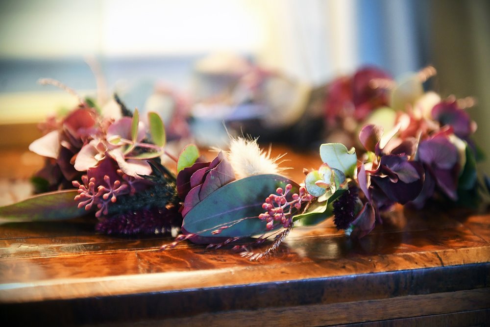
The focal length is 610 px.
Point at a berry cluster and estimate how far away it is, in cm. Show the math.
Position in the image: (100, 193)
Edges: (75, 196), (133, 188)
Span in the image = √((133 - 75)² + (196 - 188)²) = 59 px
Actual span ≈ 3.1 cm
Depth = focal length · actual span / span in the image = 610 · 3.1 / 59 = 32.1 cm
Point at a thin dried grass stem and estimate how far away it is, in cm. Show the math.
Position in the image: (61, 87)
Edges: (40, 78), (84, 100)
Span in the image = √((84 - 40)² + (100 - 78)²) = 49 px
Actual span ≈ 2.8 cm
Depth = focal length · actual span / span in the image = 610 · 2.8 / 49 = 34.9 cm
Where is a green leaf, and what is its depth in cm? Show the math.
Position in the image: (235, 208)
Edges: (186, 230), (293, 181)
Span in the image = √((293 - 186)² + (230 - 181)²) = 118 px
Actual span ≈ 6.1 cm
Depth = focal length · actual span / span in the image = 610 · 6.1 / 118 = 31.5 cm
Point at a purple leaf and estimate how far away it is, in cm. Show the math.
Position in the image: (208, 181)
Edges: (182, 213), (227, 160)
Span in the image = √((227 - 182)² + (213 - 160)²) = 70 px
Actual span ≈ 3.6 cm
Depth = focal length · actual span / span in the image = 610 · 3.6 / 70 = 31.4 cm
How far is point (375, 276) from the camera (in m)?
0.292
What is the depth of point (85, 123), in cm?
36.0
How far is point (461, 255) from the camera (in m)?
0.305
